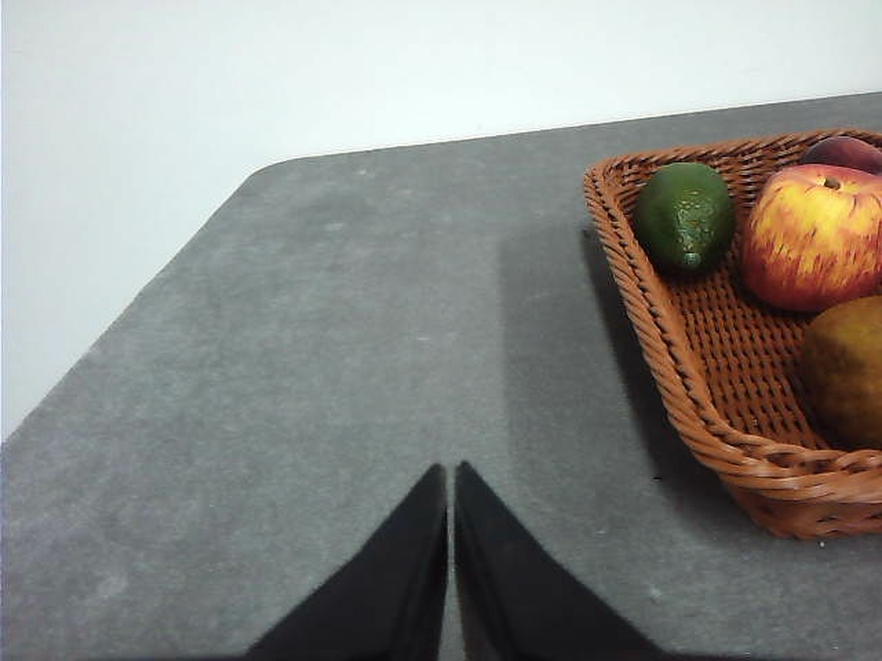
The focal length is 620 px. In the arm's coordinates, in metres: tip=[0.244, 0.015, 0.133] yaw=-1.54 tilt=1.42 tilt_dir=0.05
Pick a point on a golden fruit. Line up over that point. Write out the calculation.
Golden fruit: pixel (845, 369)
Where the gripper would land: below the image
Gap right in the image ≈ 0.141 m
Gap up in the image ≈ 0.109 m
Image right, in the arm's axes = (cos(yaw), sin(yaw)) = (cos(-1.54), sin(-1.54)) = (0.031, -1.000)
Image up, in the arm's axes = (-sin(yaw), cos(yaw)) = (1.000, 0.031)
Move = gap right × image right + gap up × image up = 0.141 × (0.031, -1.000) + 0.109 × (1.000, 0.031) = (0.113, -0.138) m
New position = tip + move = (0.244, 0.015) + (0.113, -0.138) = (0.357, -0.123) m
Distance to move = √(0.113² + (-0.138)²) = 0.178 m
Lined up already (within 0.02 m)? 0.178 ≥ 0.02, so no
